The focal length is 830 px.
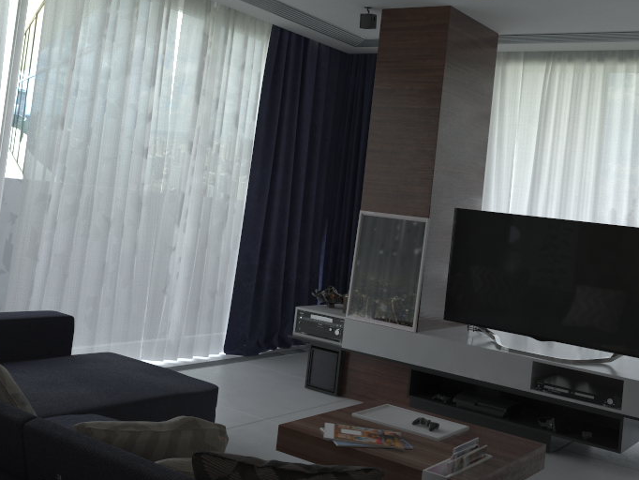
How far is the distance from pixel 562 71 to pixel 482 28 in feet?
3.36

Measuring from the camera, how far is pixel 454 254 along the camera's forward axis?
17.2 ft

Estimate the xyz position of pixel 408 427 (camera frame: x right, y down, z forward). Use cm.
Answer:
(37, 77, 356)

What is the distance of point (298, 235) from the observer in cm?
686

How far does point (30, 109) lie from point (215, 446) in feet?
11.0

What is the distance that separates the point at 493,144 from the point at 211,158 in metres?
2.24

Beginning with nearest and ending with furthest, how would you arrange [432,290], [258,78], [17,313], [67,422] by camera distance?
[67,422] < [17,313] < [432,290] < [258,78]

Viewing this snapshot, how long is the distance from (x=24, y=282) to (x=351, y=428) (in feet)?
7.65

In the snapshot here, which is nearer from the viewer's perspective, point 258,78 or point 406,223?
point 406,223

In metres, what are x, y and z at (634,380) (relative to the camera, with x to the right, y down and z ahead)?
(1.63, 0.71, 4.46)

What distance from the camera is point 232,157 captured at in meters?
6.08

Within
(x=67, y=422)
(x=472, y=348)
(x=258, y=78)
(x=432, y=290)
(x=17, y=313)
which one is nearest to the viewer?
(x=67, y=422)

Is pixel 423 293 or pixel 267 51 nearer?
pixel 423 293

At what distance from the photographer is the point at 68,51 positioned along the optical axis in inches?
186

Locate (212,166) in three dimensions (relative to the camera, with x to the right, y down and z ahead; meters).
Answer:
(-0.78, -0.53, 5.98)

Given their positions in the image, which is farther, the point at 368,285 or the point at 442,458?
the point at 368,285

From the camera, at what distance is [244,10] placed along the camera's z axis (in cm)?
588

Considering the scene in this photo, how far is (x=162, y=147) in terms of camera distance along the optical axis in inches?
218

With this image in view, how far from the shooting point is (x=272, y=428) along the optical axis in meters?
4.56

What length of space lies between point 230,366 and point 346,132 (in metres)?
2.33

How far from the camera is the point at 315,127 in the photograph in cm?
695

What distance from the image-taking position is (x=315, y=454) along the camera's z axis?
10.7 feet

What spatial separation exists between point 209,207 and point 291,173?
95 cm
